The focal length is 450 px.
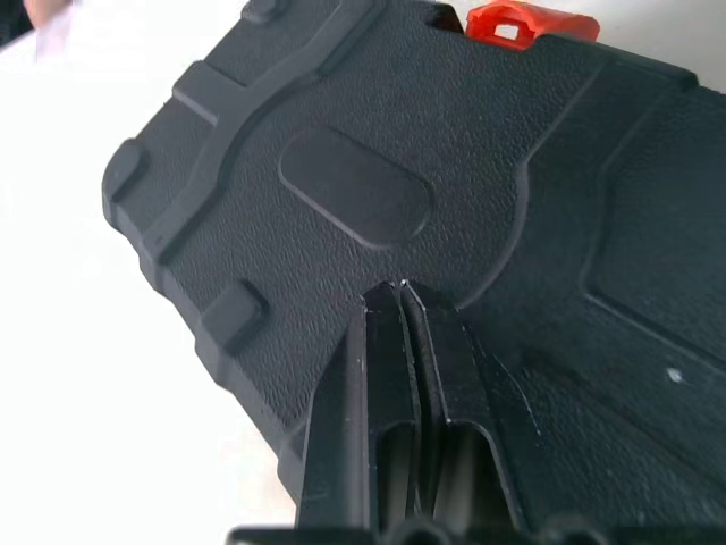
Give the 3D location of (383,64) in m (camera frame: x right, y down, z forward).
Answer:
(0.007, -0.064, 0.137)

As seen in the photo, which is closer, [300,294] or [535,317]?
[535,317]

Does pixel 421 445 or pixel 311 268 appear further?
pixel 311 268

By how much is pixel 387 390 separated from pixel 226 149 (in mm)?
115

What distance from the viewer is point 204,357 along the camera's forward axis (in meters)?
0.122

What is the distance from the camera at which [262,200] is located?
0.133m

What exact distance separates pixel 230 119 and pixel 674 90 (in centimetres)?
12.9

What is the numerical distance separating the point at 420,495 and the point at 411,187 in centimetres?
7.2

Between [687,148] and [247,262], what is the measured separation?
109mm

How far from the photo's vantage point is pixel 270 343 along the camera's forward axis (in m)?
0.111

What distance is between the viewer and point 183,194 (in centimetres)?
15.1

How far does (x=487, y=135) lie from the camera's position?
111 mm

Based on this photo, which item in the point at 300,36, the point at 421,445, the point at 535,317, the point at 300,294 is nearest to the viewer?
the point at 421,445

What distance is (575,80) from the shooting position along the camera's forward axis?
0.360 feet

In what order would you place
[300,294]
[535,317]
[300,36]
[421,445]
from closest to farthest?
[421,445] → [535,317] → [300,294] → [300,36]

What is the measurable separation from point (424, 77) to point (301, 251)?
61 mm

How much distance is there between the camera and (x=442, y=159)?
0.113 metres

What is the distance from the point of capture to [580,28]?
0.418ft

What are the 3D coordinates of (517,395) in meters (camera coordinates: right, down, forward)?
(0.024, 0.019, 0.068)

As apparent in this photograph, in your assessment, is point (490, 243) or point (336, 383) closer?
point (336, 383)

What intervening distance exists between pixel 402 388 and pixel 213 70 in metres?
0.159

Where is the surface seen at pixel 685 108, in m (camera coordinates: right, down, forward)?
(0.072, -0.037, 0.098)

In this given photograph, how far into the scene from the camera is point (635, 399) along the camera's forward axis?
79 mm
